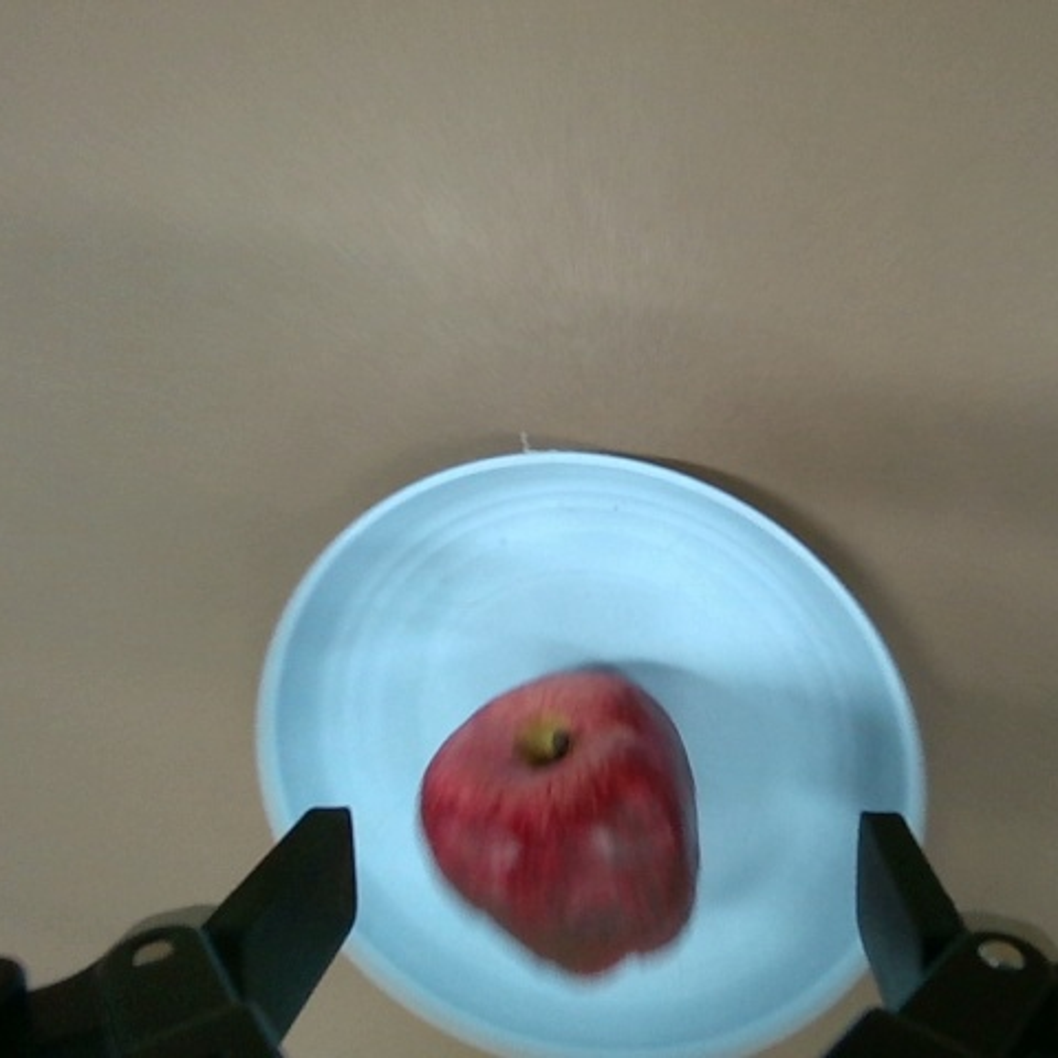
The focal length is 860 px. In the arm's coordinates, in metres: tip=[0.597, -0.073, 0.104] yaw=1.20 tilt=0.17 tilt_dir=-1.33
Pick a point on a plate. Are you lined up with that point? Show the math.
Plate: at (499, 549)
Where the gripper would land: (647, 745)
Offset right in the picture ≈ -0.050 m
Offset up in the picture ≈ 0.042 m
Picture right, in the arm's axes = (cos(yaw), sin(yaw)) = (cos(1.20), sin(1.20)) = (0.362, 0.932)
Picture up, in the arm's axes = (-sin(yaw), cos(yaw)) = (-0.932, 0.362)
Move = offset right × picture right + offset up × picture up = -0.050 × (0.362, 0.932) + 0.042 × (-0.932, 0.362) = (-0.057, -0.031) m
Target = tip + move = (0.597, -0.073) + (-0.057, -0.031) = (0.540, -0.104) m
Length of the move = √((-0.057)² + (-0.031)²) = 0.065 m
Lined up (within 0.02 m)? 0.065 ≥ 0.02, so no
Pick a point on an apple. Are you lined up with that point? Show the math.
Apple: at (565, 814)
Where the gripper would land: (647, 745)
Offset right in the picture ≈ -0.017 m
Offset up in the picture ≈ -0.009 m
Picture right, in the arm's axes = (cos(yaw), sin(yaw)) = (cos(1.20), sin(1.20)) = (0.362, 0.932)
Picture up, in the arm's axes = (-sin(yaw), cos(yaw)) = (-0.932, 0.362)
Move = offset right × picture right + offset up × picture up = -0.017 × (0.362, 0.932) + (-0.009) × (-0.932, 0.362) = (0.002, -0.019) m
Target = tip + move = (0.597, -0.073) + (0.002, -0.019) = (0.599, -0.092) m
Length of the move = √(0.002² + (-0.019)²) = 0.019 m
Lined up (within 0.02 m)? 0.019 < 0.02, so yes
